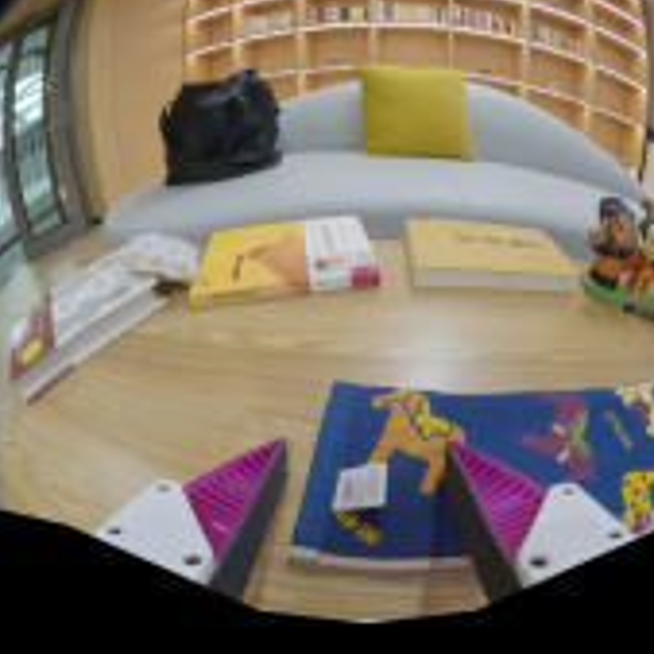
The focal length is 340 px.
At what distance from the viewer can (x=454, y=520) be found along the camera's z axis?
6.35 inches

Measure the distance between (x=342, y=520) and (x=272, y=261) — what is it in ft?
0.913

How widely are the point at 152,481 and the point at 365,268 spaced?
27.9 centimetres

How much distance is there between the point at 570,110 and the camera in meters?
1.764

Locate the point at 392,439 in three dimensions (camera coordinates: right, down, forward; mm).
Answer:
(41, 73, 210)

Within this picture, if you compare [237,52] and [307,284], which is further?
[237,52]

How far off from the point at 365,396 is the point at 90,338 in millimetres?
285

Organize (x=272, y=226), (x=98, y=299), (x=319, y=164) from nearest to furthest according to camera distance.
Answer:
(x=98, y=299) → (x=272, y=226) → (x=319, y=164)

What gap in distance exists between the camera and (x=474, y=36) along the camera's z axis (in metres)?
1.608

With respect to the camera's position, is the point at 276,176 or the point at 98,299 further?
the point at 276,176

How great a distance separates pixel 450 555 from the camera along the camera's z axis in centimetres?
14.5

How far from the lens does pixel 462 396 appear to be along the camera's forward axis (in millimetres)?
227

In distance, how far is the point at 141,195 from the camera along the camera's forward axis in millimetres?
913

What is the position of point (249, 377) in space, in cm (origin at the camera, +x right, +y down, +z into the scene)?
(-6.3, 4.0, 26.6)

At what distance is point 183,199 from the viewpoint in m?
0.815

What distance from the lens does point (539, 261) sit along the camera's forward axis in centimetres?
33.2

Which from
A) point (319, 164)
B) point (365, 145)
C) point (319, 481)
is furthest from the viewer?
point (365, 145)

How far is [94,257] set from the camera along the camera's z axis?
4.741 ft

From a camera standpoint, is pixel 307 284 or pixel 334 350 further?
pixel 307 284

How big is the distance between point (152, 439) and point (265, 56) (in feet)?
9.593

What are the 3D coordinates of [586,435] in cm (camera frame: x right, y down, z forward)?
(18.4, 8.2, 18.1)

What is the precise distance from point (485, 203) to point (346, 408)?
68.2 cm

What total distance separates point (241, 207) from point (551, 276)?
2.148 feet
